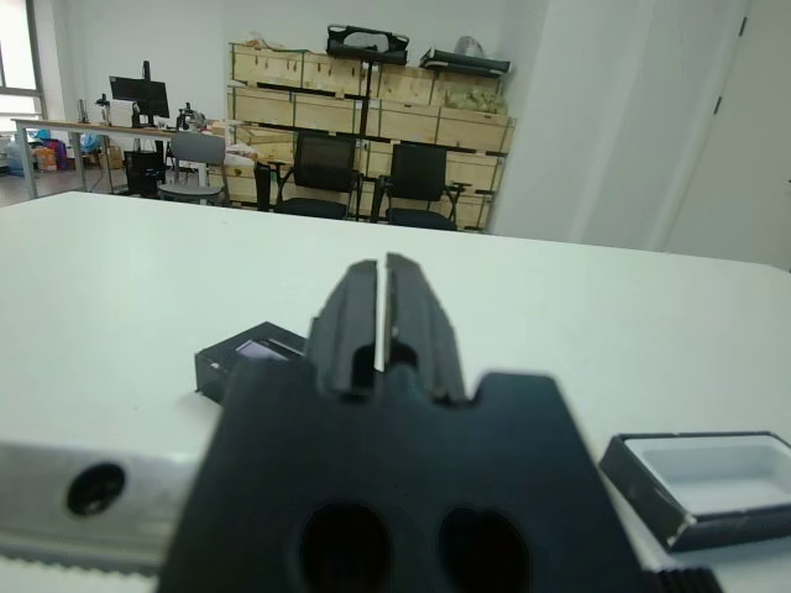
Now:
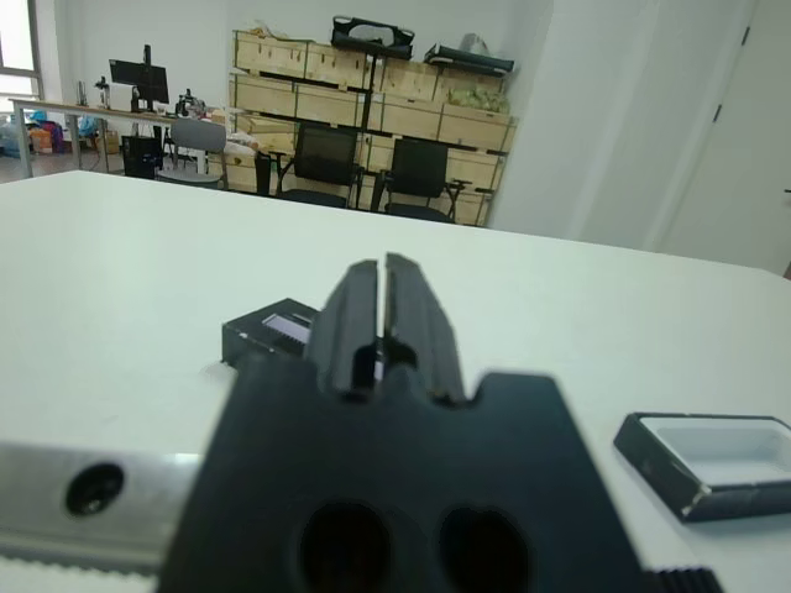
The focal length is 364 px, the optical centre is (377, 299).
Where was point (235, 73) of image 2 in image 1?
[233, 85]
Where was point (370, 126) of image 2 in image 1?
[368, 132]
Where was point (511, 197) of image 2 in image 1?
[511, 197]
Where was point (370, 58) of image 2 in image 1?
[365, 65]
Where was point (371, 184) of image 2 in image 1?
[371, 190]
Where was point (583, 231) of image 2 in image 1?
[587, 229]
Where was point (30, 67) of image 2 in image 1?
[32, 86]
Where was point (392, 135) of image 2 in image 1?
[390, 140]
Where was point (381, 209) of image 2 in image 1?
[381, 214]
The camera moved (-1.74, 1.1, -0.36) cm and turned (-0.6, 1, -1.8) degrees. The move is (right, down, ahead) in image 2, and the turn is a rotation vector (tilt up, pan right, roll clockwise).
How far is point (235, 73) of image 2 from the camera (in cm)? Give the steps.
In image 1: (233, 85)
Lens distortion: small
Without the rotation = (233, 85) rotated by (0.6, -1, 1.8) degrees = (232, 74)
Disparity in x = 232 - 235 = -3 px, too small to triangulate
Estimated depth ~ 243.5 cm
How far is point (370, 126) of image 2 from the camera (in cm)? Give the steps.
In image 1: (368, 132)
Lens distortion: small
Without the rotation = (368, 132) rotated by (0.6, -1, 1.8) degrees = (367, 127)
Disparity in x = 367 - 370 = -3 px, too small to triangulate
Estimated depth ~ 248.0 cm
